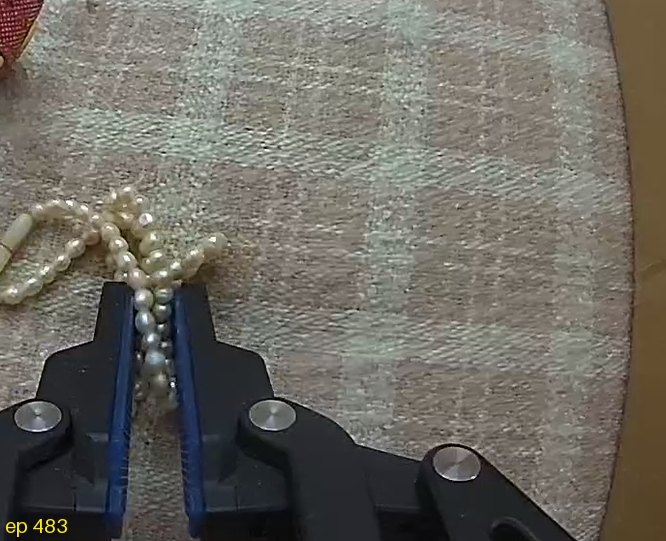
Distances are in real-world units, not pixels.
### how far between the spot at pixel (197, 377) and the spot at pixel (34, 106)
Around 0.079m.

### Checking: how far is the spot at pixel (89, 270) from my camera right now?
Around 0.117m.

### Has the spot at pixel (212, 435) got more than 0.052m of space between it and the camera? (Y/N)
Y.

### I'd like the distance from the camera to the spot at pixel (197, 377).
Around 0.091m.

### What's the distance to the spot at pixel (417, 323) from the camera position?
Around 0.127m.

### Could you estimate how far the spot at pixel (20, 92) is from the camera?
Around 0.122m.

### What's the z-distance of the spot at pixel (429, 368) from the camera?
Around 0.125m.

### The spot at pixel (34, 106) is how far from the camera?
Around 0.122m.

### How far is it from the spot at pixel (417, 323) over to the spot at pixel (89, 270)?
Around 0.070m.

